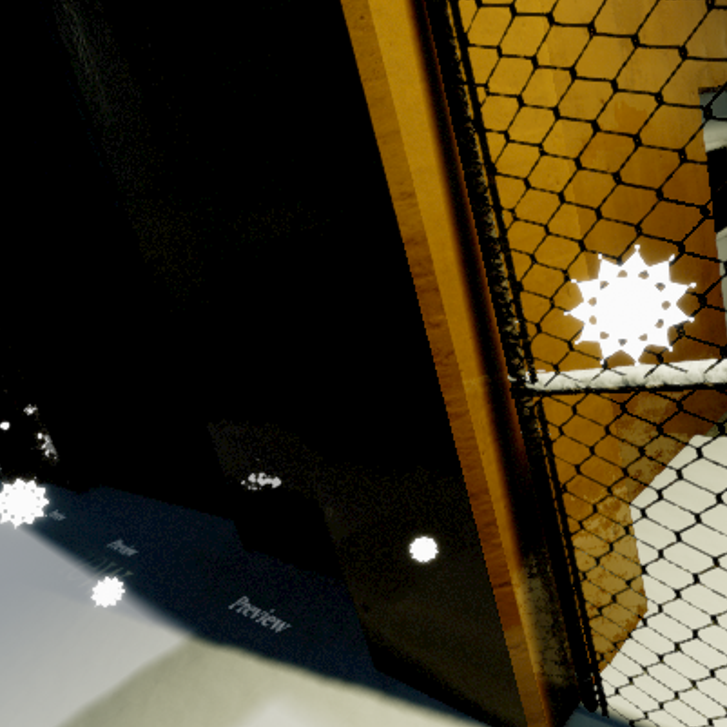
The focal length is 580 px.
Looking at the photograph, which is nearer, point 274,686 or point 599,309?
point 599,309

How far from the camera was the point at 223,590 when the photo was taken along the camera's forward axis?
13.2ft

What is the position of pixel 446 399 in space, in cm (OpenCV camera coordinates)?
(27, 13, 186)

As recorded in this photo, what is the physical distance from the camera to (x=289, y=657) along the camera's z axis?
3.03 m

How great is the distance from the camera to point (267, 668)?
2.99m

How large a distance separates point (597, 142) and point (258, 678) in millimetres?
3578

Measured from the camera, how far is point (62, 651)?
3.76 m

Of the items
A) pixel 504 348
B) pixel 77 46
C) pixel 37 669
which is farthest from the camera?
pixel 77 46

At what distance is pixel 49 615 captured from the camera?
442 cm

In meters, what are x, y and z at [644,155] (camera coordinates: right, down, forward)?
(1.82, -1.32, 3.98)

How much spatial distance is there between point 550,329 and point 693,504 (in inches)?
80.7

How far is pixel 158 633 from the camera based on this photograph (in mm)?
3660

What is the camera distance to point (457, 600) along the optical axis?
6.96 ft

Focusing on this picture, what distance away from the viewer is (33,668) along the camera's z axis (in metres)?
3.68

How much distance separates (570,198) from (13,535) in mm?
7565

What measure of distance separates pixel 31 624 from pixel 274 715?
284 centimetres

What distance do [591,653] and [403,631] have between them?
31.0 inches

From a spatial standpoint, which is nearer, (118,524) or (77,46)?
(77,46)

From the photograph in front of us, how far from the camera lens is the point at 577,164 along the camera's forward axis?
5.32 ft

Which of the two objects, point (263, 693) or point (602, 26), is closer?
point (263, 693)

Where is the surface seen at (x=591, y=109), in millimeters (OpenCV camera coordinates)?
(1307, -1425, 3539)

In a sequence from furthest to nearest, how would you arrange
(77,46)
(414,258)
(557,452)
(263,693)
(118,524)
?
(118,524), (77,46), (263,693), (557,452), (414,258)

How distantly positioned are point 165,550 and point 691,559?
4171 millimetres
